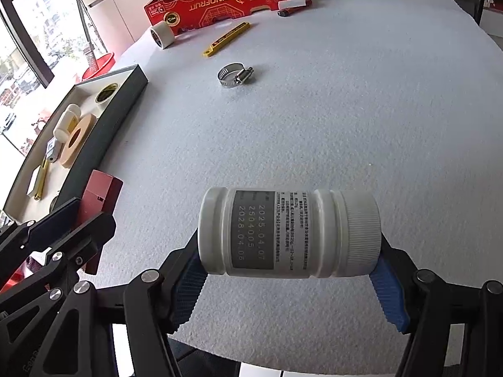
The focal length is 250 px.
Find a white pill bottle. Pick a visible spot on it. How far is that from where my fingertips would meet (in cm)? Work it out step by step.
Where the fingertips would meet: pixel (290, 229), depth ≈ 12.9 cm
White pill bottle: pixel (290, 236), depth ≈ 8.8 cm
Ahead = object depth − fingertip depth = 8.8 − 12.9 = -4.1 cm
Right of the fingertips ≈ -0.1 cm
Down from the fingertips ≈ -0.9 cm
Total distance = √(ahead² + right² + down²) = √((-4.1)² + (-0.1)² + (-0.9)²) = 4.2 cm
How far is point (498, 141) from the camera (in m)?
0.193
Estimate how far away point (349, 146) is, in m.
0.219
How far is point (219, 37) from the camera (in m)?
0.390
